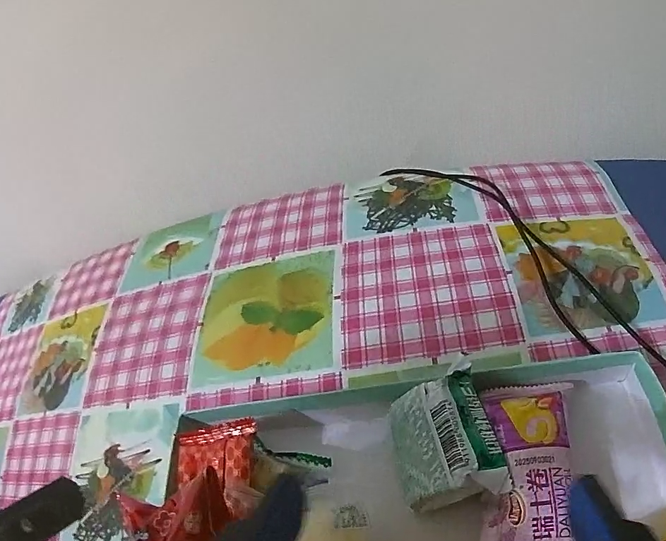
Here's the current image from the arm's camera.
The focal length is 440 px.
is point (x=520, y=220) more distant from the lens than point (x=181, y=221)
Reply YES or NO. NO
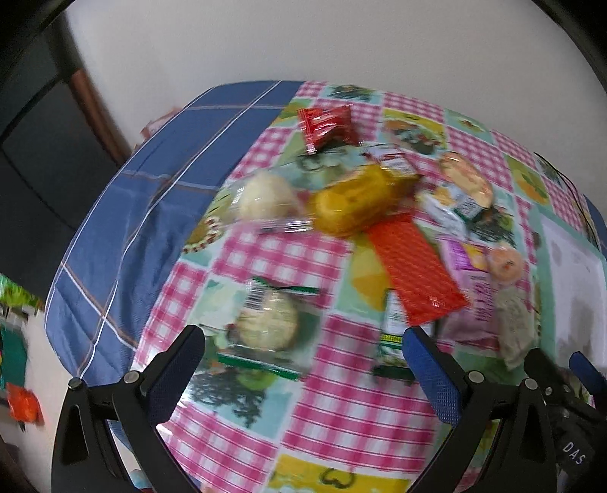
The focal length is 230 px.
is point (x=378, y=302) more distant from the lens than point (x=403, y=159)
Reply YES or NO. NO
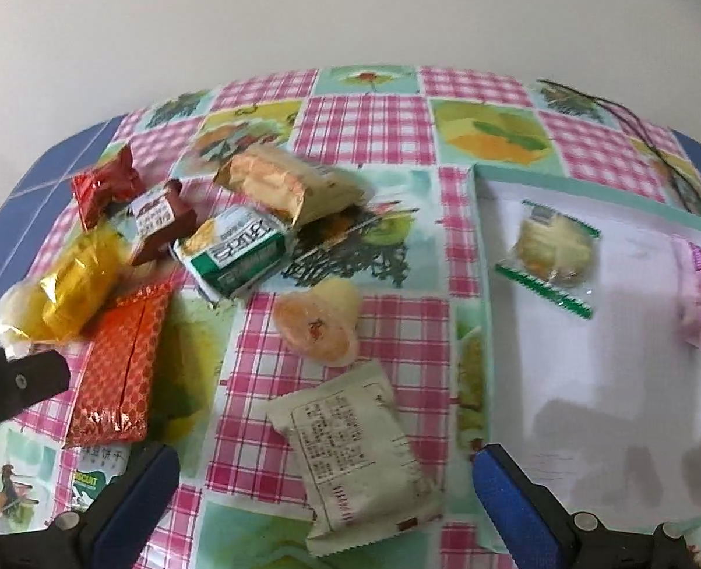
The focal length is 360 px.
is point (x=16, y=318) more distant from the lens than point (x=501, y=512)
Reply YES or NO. YES
